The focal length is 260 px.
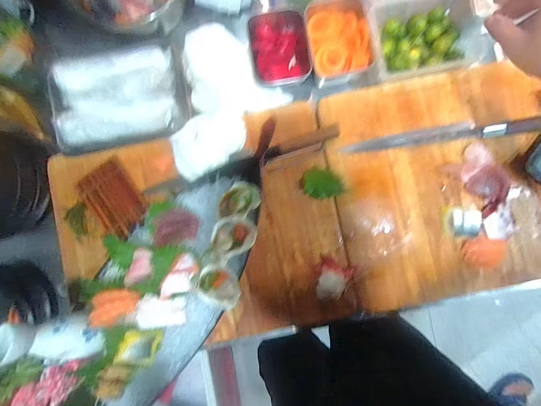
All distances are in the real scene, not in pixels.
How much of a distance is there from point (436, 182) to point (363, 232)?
5.93 inches

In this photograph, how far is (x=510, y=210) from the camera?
1.436 feet

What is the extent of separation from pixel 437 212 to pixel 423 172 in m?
0.07

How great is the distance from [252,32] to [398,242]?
454 millimetres

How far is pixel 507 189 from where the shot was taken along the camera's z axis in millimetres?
438

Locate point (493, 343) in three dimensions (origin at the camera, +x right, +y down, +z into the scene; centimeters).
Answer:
(102.9, 64.7, 121.8)

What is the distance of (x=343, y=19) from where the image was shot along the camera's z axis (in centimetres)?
46.8

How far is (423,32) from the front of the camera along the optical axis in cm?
46.2

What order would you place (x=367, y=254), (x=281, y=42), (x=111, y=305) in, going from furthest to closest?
(x=281, y=42) > (x=367, y=254) > (x=111, y=305)

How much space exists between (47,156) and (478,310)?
170.2 cm

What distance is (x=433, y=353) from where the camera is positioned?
518mm

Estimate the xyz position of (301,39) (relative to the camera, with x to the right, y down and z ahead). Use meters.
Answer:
(0.059, -0.314, 0.507)

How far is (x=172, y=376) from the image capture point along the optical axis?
1.278ft

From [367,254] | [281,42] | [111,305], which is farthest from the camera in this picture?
[281,42]

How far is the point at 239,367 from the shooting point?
128.5 cm

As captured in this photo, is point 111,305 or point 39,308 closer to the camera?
point 111,305

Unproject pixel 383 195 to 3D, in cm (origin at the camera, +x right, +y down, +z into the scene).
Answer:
(19.3, -1.3, 45.1)

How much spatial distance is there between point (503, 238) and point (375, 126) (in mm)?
274

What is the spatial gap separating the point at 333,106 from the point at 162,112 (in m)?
0.31

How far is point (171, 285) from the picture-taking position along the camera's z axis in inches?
14.26

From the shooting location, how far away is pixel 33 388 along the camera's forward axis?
31.9 cm

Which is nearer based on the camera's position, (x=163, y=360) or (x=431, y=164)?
(x=163, y=360)
